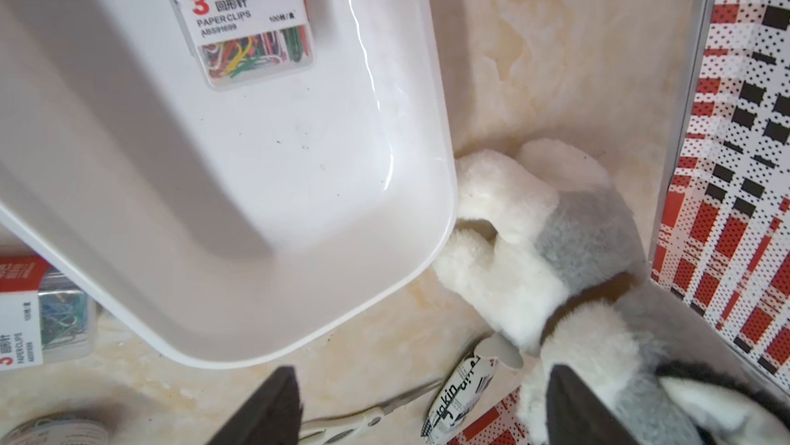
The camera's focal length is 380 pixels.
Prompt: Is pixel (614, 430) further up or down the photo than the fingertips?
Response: down

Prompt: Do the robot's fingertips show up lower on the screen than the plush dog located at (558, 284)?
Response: yes

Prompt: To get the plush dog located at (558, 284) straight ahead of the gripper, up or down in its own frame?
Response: down

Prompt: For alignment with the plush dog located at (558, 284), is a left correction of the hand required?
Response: no

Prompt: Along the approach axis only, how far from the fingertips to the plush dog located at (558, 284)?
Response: ~12.2 cm

